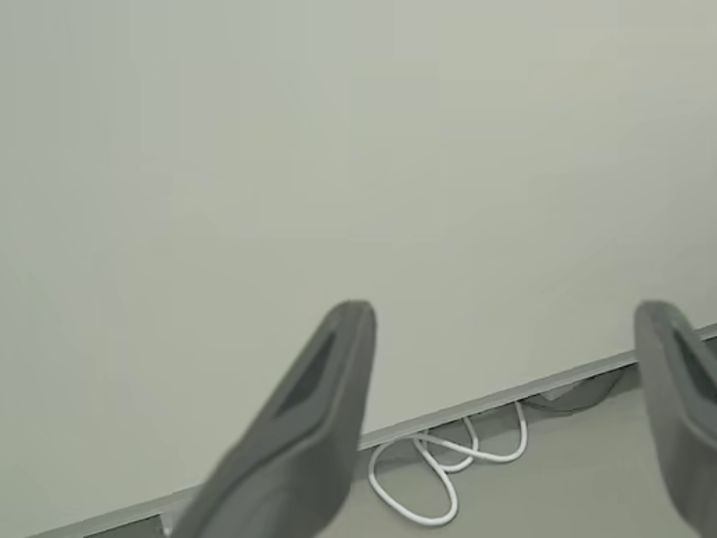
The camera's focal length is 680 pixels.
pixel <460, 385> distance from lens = 777 mm
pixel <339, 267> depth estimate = 695 mm
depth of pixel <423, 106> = 639 mm
